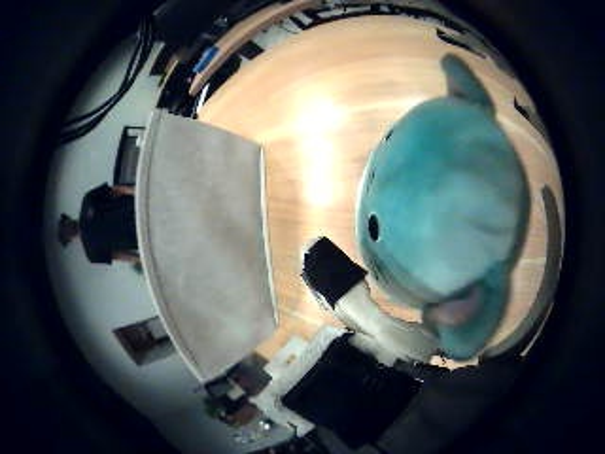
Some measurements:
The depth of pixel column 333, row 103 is 138 mm.
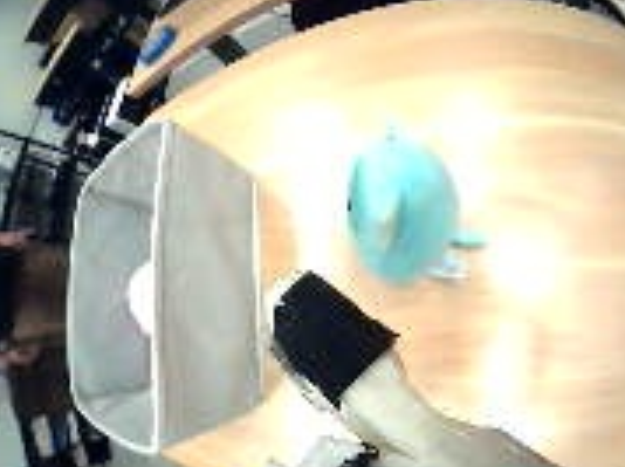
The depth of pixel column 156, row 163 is 323 mm.
